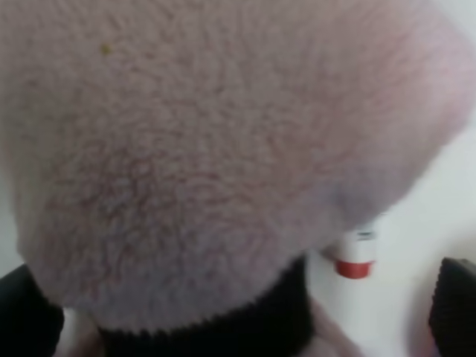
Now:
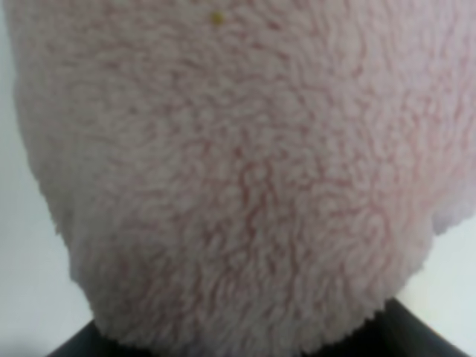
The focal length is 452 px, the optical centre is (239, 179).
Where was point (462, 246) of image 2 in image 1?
out of view
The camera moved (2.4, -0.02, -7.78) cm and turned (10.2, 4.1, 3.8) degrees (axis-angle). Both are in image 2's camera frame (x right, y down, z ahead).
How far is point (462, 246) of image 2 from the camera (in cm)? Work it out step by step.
In image 1: out of view, so can't triangulate
Estimated depth: about 26.7 cm
